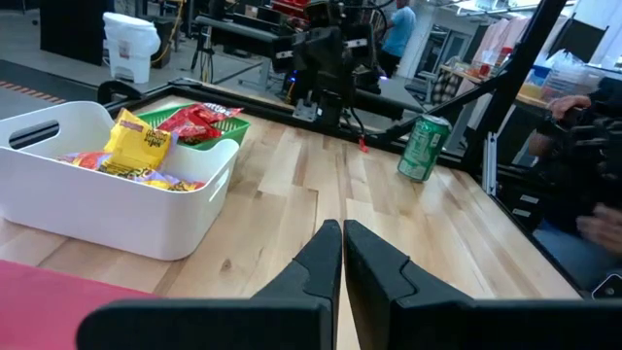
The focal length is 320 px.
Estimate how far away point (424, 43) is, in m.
4.026
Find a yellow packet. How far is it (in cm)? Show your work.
Pixel: (139, 144)
Edge pixels: (124, 171), (148, 126)
Size in the image = √((148 - 124)² + (171 - 126)²) = 51 px
Real size ≈ 5.6 cm
Depth = focal length × real size / size in the image = 320 × 5.6 / 51 = 35.1 cm
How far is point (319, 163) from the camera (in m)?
0.580
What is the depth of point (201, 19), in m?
1.075
